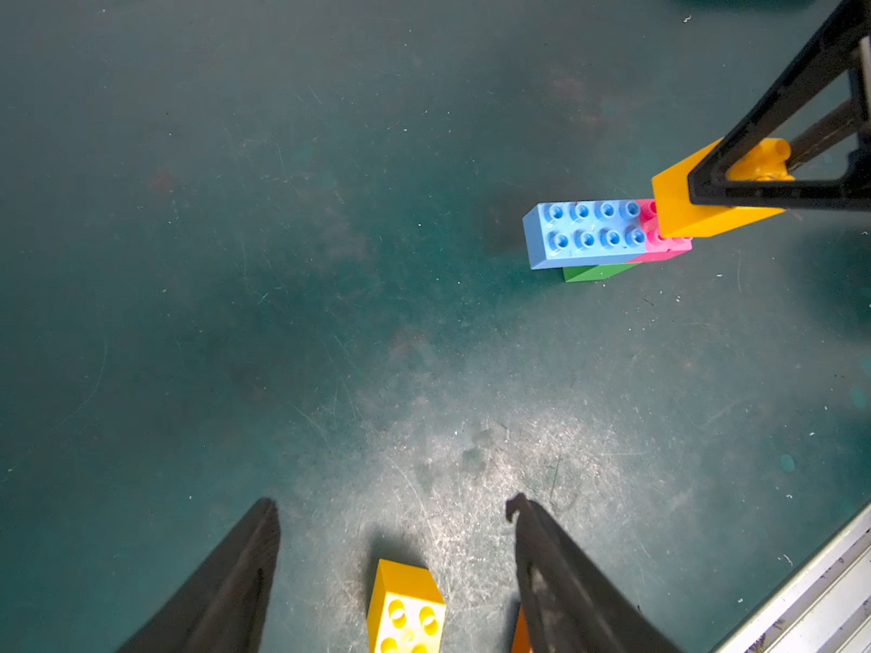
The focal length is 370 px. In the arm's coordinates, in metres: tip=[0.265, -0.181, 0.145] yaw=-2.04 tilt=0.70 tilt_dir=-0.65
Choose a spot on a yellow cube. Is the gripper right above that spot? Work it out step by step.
Yellow cube: pixel (405, 613)
Going straight down, the gripper lands at: (363, 455)
Gap right in the picture ≈ 0.018 m
Gap up in the picture ≈ -0.065 m
Picture right, in the arm's axes = (cos(yaw), sin(yaw)) = (cos(-2.04), sin(-2.04)) = (-0.452, -0.892)
Picture up, in the arm's axes = (-sin(yaw), cos(yaw)) = (0.892, -0.452)
Move = gap right · picture right + gap up · picture up = 0.018 · (-0.452, -0.892) + (-0.065) · (0.892, -0.452) = (-0.066, 0.013) m
New position = tip + move = (0.265, -0.181) + (-0.066, 0.013) = (0.199, -0.168) m
Length of the move = √((-0.066)² + 0.013²) = 0.067 m
Lined up (within 0.02 m)? 0.067 ≥ 0.02, so no
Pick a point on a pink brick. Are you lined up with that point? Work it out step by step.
Pink brick: pixel (670, 250)
Going straight down, the gripper lands at: (363, 455)
Gap right in the picture ≈ 0.171 m
Gap up in the picture ≈ 0.108 m
Picture right, in the arm's axes = (cos(yaw), sin(yaw)) = (cos(-2.04), sin(-2.04)) = (-0.452, -0.892)
Picture up, in the arm's axes = (-sin(yaw), cos(yaw)) = (0.892, -0.452)
Move = gap right · picture right + gap up · picture up = 0.171 · (-0.452, -0.892) + 0.108 · (0.892, -0.452) = (0.019, -0.201) m
New position = tip + move = (0.265, -0.181) + (0.019, -0.201) = (0.284, -0.382) m
Length of the move = √(0.019² + (-0.201)²) = 0.202 m
Lined up (within 0.02 m)? 0.202 ≥ 0.02, so no
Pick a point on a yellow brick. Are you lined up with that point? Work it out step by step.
Yellow brick: pixel (685, 221)
Going straight down, the gripper lands at: (363, 455)
Gap right in the picture ≈ 0.148 m
Gap up in the picture ≈ 0.108 m
Picture right, in the arm's axes = (cos(yaw), sin(yaw)) = (cos(-2.04), sin(-2.04)) = (-0.452, -0.892)
Picture up, in the arm's axes = (-sin(yaw), cos(yaw)) = (0.892, -0.452)
Move = gap right · picture right + gap up · picture up = 0.148 · (-0.452, -0.892) + 0.108 · (0.892, -0.452) = (0.029, -0.181) m
New position = tip + move = (0.265, -0.181) + (0.029, -0.181) = (0.294, -0.362) m
Length of the move = √(0.029² + (-0.181)²) = 0.183 m
Lined up (within 0.02 m)? 0.183 ≥ 0.02, so no
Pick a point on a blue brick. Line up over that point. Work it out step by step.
Blue brick: pixel (576, 234)
Going straight down, the gripper lands at: (363, 455)
Gap right in the picture ≈ 0.113 m
Gap up in the picture ≈ 0.115 m
Picture right, in the arm's axes = (cos(yaw), sin(yaw)) = (cos(-2.04), sin(-2.04)) = (-0.452, -0.892)
Picture up, in the arm's axes = (-sin(yaw), cos(yaw)) = (0.892, -0.452)
Move = gap right · picture right + gap up · picture up = 0.113 · (-0.452, -0.892) + 0.115 · (0.892, -0.452) = (0.052, -0.153) m
New position = tip + move = (0.265, -0.181) + (0.052, -0.153) = (0.317, -0.334) m
Length of the move = √(0.052² + (-0.153)²) = 0.162 m
Lined up before the move (within 0.02 m)? 0.162 ≥ 0.02, so no
